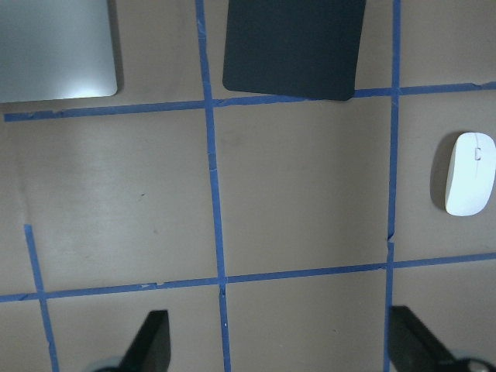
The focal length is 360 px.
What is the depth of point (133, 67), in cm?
43.3
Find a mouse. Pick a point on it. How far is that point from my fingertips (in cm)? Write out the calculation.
Where the fingertips would meet: pixel (276, 318), depth ≈ 16.0 cm
Mouse: pixel (473, 163), depth ≈ 46.1 cm
Forward = object depth − fingertip depth = 46.1 − 16.0 = 30.1 cm
Right of the fingertips ≈ 27.4 cm
Down from the fingertips ≈ -8.6 cm
Total distance = √(forward² + right² + down²) = √(30.1² + 27.4² + (-8.6)²) = 41.6 cm
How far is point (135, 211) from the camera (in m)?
0.469
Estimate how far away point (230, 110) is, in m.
0.450
